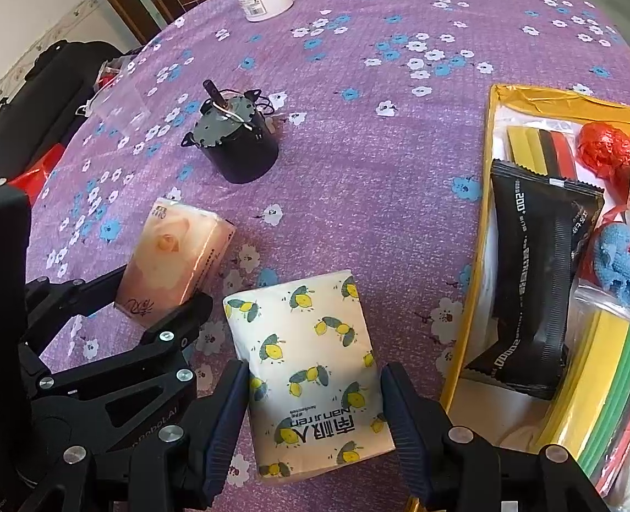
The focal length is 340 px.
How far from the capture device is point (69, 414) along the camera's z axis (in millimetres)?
88

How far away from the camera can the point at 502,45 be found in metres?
0.287

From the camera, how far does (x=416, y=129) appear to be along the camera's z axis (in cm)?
25.5

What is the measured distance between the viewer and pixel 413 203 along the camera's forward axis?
0.227 metres

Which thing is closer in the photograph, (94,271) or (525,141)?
(525,141)

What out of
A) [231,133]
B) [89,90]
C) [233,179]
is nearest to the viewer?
[231,133]

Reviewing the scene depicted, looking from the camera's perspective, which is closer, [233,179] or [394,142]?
[394,142]

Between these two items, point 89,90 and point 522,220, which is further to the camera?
point 89,90

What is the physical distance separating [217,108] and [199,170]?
7.7cm

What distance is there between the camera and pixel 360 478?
0.508ft

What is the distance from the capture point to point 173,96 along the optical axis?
0.422 metres

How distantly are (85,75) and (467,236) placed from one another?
5.275 feet

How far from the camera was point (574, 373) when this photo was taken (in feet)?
0.362

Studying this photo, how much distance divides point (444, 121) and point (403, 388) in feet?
0.765

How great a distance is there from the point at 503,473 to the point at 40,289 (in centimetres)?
23.1

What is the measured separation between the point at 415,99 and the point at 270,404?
0.898 feet

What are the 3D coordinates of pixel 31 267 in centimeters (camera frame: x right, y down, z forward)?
(-41.2, 0.8, 36.3)

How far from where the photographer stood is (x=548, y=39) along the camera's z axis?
27.8cm

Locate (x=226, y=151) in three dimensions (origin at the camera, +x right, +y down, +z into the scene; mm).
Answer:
(-68, -83, 250)

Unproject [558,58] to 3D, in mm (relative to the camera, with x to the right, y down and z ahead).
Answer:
(274, -231, 259)

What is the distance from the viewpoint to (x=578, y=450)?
0.091 meters

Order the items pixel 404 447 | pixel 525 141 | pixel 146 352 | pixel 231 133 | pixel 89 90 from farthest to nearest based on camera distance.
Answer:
pixel 89 90 → pixel 231 133 → pixel 525 141 → pixel 146 352 → pixel 404 447

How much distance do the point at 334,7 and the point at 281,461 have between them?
558 mm
